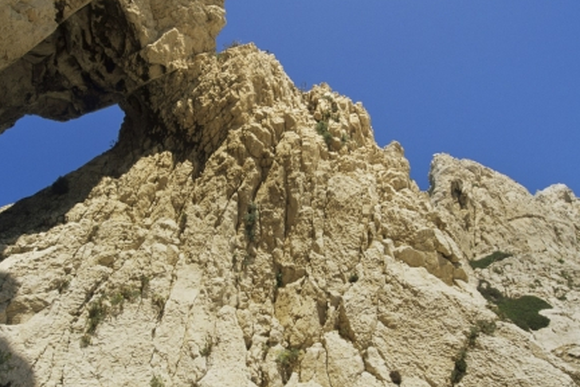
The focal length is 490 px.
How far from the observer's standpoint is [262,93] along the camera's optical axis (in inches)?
603

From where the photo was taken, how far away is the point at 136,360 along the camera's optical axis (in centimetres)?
1027

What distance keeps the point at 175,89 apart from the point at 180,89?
177 mm

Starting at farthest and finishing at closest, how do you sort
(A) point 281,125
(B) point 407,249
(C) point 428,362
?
(A) point 281,125 → (B) point 407,249 → (C) point 428,362

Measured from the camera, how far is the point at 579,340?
18.2 meters

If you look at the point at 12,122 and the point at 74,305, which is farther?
the point at 12,122

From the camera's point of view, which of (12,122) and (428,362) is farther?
(12,122)

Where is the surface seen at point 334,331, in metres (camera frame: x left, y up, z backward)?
(-1.00, -3.08, -11.04)

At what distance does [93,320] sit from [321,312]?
16.8 feet

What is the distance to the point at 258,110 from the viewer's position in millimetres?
14755

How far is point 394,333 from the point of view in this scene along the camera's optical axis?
10.9 m

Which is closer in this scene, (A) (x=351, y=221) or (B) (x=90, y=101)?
(A) (x=351, y=221)

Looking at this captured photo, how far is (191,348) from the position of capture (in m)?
10.5

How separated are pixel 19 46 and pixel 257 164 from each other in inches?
259

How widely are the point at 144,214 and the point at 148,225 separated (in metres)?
0.52

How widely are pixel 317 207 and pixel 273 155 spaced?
2.11 meters

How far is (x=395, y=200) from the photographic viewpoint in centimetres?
1368

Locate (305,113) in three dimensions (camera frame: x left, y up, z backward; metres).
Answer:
(-0.48, 2.50, -15.49)

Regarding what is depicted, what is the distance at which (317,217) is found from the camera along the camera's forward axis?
1296 centimetres

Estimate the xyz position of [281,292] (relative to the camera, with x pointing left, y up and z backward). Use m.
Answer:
(0.21, -2.40, -11.98)

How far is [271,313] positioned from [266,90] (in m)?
7.10

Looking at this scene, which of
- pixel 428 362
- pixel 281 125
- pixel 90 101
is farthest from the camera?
pixel 90 101

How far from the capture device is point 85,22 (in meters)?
14.9
